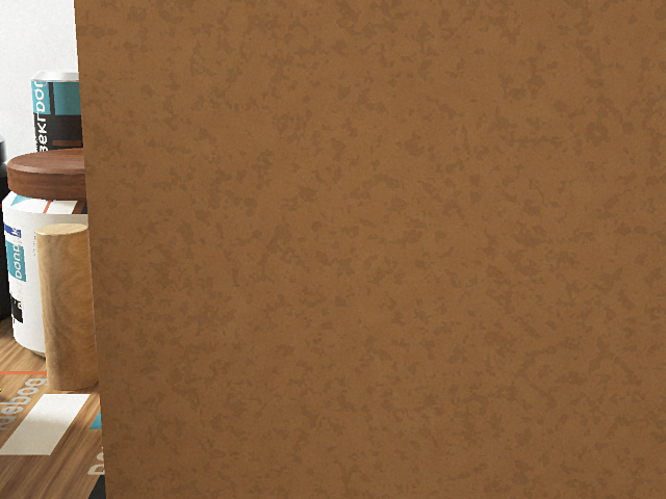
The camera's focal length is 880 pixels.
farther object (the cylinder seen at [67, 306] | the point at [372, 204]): The cylinder seen at [67, 306]
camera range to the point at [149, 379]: 236 mm
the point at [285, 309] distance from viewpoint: 225 mm
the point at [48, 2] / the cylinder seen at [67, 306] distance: 567 mm
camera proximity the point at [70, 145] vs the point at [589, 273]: The point at [589, 273]
